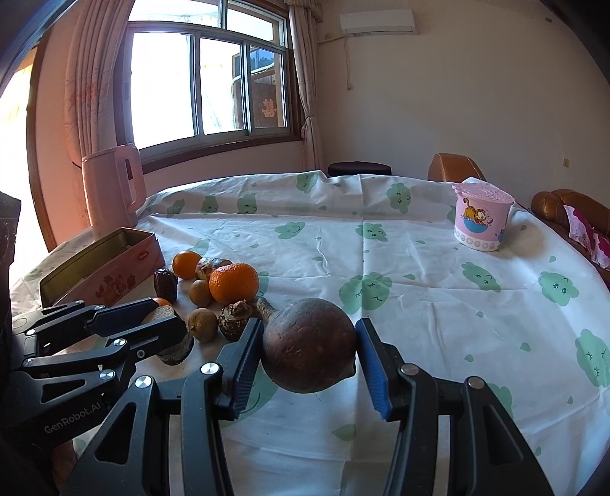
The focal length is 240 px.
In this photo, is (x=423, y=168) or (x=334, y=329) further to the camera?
(x=423, y=168)

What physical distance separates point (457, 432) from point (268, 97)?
2478mm

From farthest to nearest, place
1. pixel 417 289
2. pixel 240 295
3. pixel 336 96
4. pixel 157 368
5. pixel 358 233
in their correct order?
pixel 336 96 → pixel 358 233 → pixel 417 289 → pixel 240 295 → pixel 157 368

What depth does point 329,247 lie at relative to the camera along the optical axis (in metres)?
0.300

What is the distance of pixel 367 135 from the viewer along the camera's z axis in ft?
7.037

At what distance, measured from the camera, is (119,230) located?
320 millimetres

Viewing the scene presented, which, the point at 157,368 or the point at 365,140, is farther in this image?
the point at 365,140

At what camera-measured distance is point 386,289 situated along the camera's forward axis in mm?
219

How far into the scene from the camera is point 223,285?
19.4 centimetres

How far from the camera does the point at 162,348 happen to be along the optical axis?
110 mm

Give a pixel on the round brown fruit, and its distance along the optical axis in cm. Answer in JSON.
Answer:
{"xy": [310, 345], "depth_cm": 9.4}

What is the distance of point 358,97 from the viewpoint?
196.9cm

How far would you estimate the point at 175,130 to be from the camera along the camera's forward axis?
1166mm

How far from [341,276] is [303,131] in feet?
7.662

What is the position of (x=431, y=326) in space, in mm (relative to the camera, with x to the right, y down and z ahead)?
(105, 53, 173)

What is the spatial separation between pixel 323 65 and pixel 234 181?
2.495 metres

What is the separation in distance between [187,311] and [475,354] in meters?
0.261

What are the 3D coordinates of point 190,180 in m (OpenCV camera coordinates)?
(-0.749, -0.527, 1.301)
